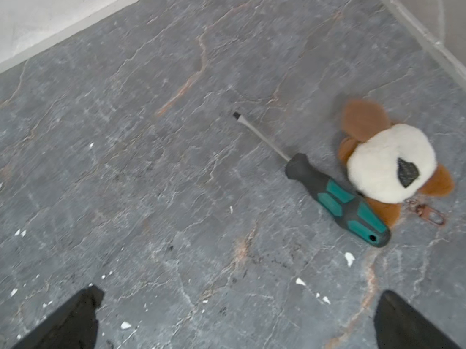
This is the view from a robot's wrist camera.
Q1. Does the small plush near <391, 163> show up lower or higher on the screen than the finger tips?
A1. Higher.

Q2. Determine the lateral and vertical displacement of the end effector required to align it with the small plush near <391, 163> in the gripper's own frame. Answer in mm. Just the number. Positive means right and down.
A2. 123, 37

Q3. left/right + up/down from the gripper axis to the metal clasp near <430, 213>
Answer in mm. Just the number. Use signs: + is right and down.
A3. 168, 84

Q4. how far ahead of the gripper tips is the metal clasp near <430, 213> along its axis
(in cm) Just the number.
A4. 14.3

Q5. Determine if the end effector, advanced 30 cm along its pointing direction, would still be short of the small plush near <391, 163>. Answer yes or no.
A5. No.

